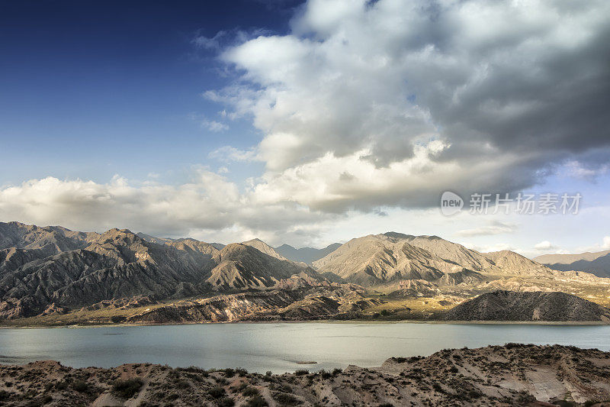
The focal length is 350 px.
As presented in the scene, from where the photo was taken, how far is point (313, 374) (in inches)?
2450

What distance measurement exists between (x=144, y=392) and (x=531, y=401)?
56.4 meters

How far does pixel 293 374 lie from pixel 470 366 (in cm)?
3683

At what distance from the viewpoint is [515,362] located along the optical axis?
240 feet

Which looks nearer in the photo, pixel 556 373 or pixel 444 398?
pixel 444 398

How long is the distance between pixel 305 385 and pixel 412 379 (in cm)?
2062

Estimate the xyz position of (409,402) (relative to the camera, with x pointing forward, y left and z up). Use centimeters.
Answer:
(5059, -1507, -2881)

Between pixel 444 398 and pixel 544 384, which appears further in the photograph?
pixel 544 384

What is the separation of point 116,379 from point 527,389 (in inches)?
2605

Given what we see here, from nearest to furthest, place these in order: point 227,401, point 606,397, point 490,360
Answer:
1. point 227,401
2. point 606,397
3. point 490,360

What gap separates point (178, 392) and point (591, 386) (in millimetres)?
65580

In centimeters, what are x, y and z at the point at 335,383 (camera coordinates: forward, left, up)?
(5528, -488, -2846)

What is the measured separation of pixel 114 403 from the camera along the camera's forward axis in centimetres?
4475

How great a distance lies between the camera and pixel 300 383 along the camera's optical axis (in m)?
57.3

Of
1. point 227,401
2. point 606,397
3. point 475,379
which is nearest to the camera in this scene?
point 227,401

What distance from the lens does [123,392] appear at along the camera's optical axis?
47.4 metres

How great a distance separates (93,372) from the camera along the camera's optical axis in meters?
57.0

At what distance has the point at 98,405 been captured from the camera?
4434cm

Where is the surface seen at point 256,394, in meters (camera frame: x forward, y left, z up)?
(46.12, 6.39, -25.16)

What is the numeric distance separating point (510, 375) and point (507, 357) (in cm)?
1223

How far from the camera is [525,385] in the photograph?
6084 cm

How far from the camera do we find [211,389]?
49438 mm

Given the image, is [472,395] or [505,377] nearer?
[472,395]
